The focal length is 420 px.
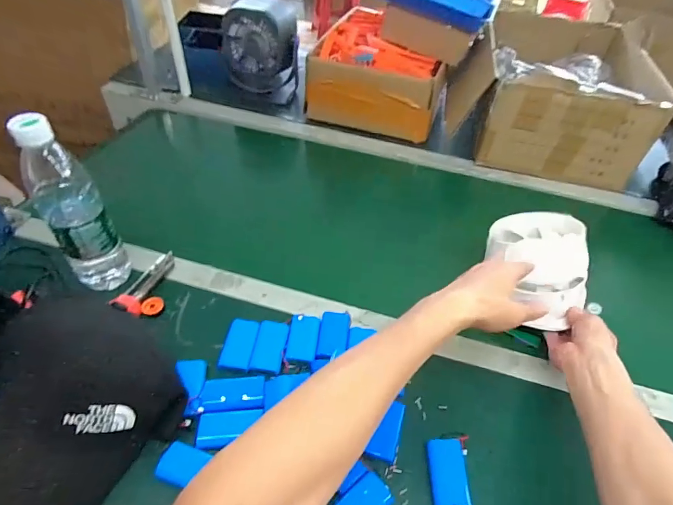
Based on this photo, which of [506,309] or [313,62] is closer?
[506,309]

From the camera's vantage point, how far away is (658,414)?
470mm

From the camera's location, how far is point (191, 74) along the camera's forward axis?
0.952 metres

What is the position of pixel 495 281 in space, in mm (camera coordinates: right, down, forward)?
(144, 27, 368)

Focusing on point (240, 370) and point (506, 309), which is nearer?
point (506, 309)

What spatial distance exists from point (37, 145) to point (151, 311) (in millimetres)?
217

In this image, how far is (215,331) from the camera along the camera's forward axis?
0.556 meters

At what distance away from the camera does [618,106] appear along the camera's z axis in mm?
682

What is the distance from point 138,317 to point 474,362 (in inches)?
16.87

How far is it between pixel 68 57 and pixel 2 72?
18.0cm

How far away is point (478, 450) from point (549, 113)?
1.909 feet

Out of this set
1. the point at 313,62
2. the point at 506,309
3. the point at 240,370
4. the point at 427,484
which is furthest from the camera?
the point at 313,62

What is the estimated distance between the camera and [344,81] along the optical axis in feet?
2.795

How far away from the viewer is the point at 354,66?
82.2 cm

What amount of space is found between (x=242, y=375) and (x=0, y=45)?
1.214 meters

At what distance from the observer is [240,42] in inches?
35.18

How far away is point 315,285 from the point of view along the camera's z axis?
934mm

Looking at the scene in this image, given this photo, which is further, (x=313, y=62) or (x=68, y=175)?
(x=313, y=62)

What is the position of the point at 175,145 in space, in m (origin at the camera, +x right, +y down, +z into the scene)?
(-0.386, -0.254, 1.037)

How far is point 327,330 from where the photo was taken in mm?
526

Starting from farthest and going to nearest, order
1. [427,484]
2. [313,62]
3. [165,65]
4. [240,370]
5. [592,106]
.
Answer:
[165,65]
[313,62]
[592,106]
[240,370]
[427,484]

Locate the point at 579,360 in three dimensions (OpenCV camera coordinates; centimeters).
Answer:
(25.7, 11.5, 42.2)

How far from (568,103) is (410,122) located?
280 millimetres
